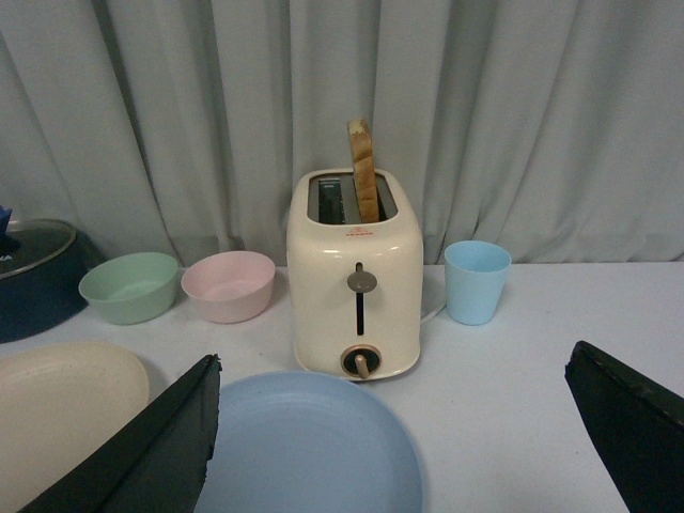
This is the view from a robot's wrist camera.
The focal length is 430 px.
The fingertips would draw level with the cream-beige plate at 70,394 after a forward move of 224 millimetres.
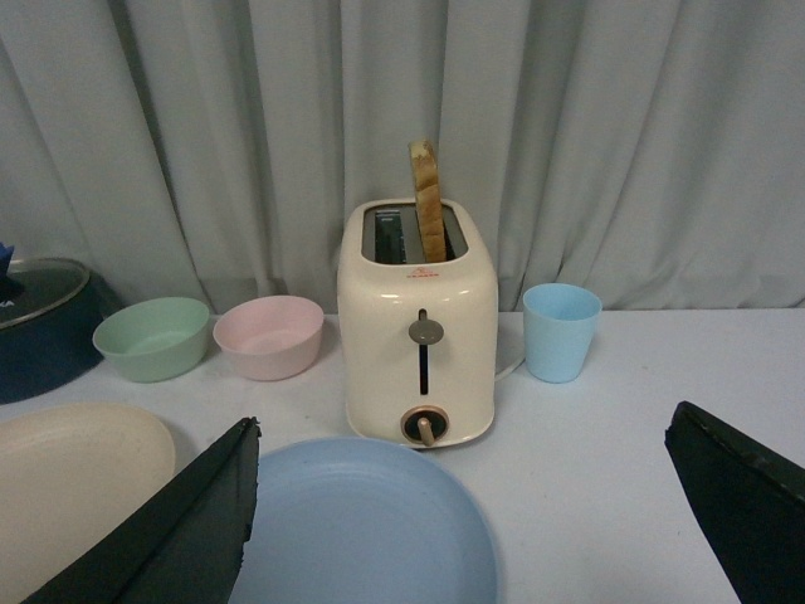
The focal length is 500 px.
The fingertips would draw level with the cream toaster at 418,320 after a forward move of 228 millimetres.
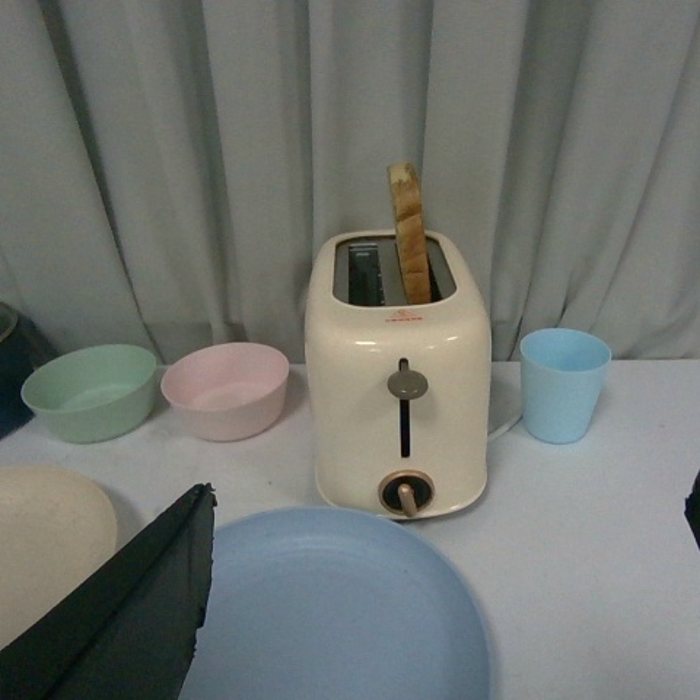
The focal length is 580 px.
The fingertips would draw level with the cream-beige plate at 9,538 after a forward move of 224 millimetres.
